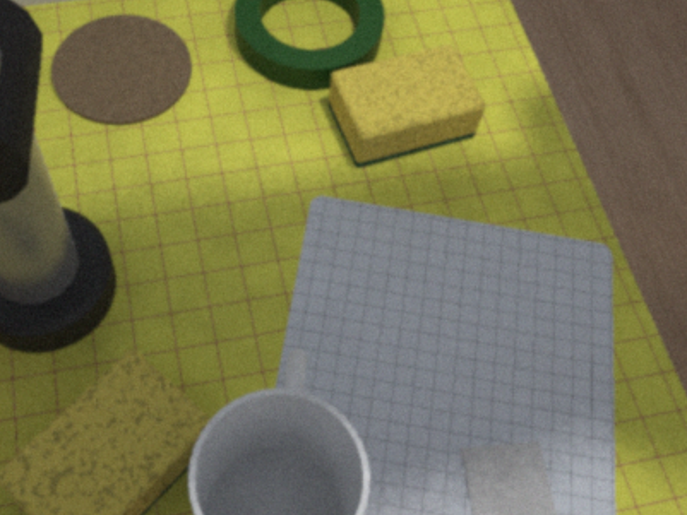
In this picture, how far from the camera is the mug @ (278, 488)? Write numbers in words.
fifty centimetres
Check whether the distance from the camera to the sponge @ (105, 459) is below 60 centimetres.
yep
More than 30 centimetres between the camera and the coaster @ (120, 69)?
yep
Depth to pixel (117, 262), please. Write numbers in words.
fifty-seven centimetres
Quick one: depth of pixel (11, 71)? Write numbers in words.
thirty-six centimetres
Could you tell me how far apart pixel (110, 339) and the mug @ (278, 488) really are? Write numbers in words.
fourteen centimetres
